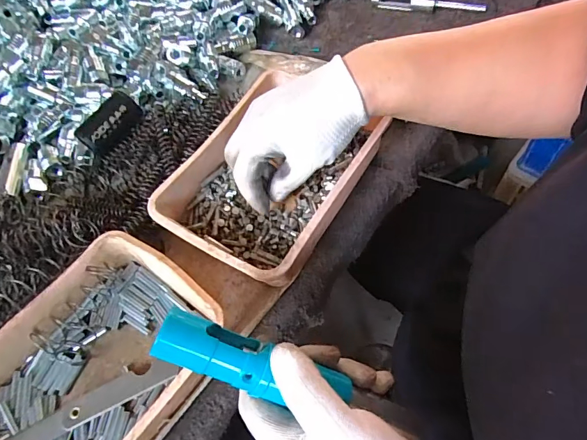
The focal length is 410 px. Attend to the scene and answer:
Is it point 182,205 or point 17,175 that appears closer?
point 182,205

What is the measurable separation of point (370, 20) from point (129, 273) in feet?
1.327

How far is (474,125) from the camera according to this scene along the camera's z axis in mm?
331

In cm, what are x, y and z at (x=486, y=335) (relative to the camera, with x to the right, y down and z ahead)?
(11.5, 6.8, 23.7)

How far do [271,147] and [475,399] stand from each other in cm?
21.0

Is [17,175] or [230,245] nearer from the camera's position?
[230,245]

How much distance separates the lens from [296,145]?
0.993 ft

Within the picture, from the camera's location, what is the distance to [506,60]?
29.7 cm

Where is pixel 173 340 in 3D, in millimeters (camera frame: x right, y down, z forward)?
(-66, 66, 224)

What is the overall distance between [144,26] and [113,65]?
7.0 cm

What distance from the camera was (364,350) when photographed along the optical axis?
0.848 m

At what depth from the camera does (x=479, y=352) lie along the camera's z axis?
0.774 feet

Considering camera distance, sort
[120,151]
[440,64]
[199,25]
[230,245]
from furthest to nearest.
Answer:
[199,25], [120,151], [230,245], [440,64]

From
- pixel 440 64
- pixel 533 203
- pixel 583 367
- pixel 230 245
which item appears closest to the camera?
pixel 583 367

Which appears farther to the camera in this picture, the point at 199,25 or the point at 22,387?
the point at 199,25

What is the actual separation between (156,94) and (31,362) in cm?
27.9

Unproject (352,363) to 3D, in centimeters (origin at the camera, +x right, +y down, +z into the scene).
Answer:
(3.8, 9.3, 26.1)

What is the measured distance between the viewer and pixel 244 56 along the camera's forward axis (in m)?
0.484

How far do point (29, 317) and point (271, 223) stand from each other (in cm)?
19.7

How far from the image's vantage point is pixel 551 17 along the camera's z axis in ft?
0.977

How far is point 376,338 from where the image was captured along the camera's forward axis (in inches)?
34.58

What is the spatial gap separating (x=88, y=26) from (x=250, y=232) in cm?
35.1

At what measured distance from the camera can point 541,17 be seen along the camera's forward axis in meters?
0.300
